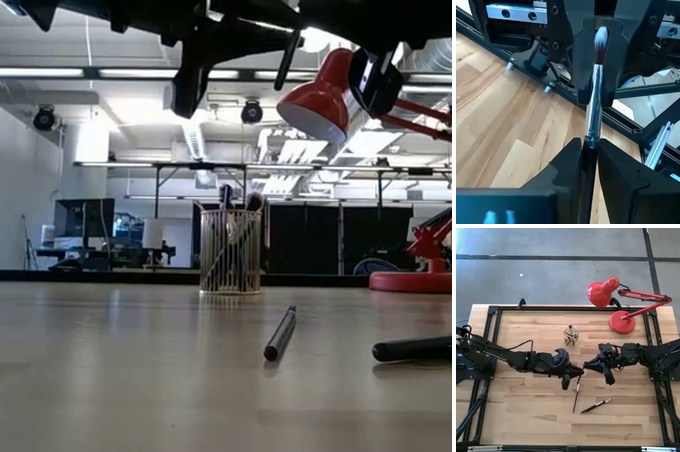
Could you tell me the side and height adjustment to line the gripper up with the slim brush near x=593, y=92? -> 0.1 centimeters left and 3.2 centimeters up in the gripper frame.
How far back from the lens is the slim brush near x=593, y=92? -> About 9.6 centimeters.
